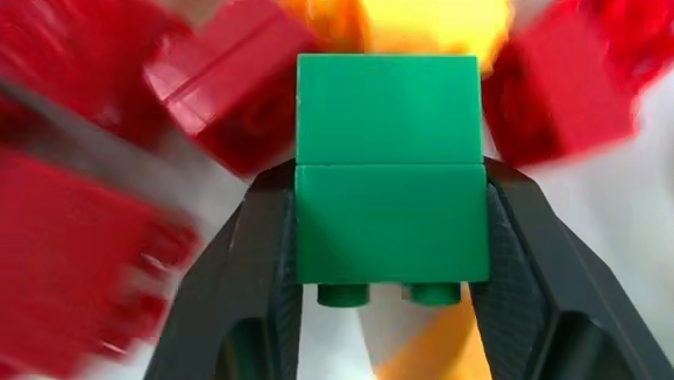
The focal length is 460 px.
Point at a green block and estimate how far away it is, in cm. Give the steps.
Location: (389, 120)
Endpoints: (297, 108), (480, 108)
Span in pixels = 480 - 297 = 183 px
Physical span ~ 3.2 cm
Distance from the camera = focal length * physical span / span in pixels = 460 * 3.2 / 183 = 8.0 cm
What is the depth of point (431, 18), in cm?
9.5
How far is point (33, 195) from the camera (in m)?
0.08
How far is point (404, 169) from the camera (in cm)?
7.8
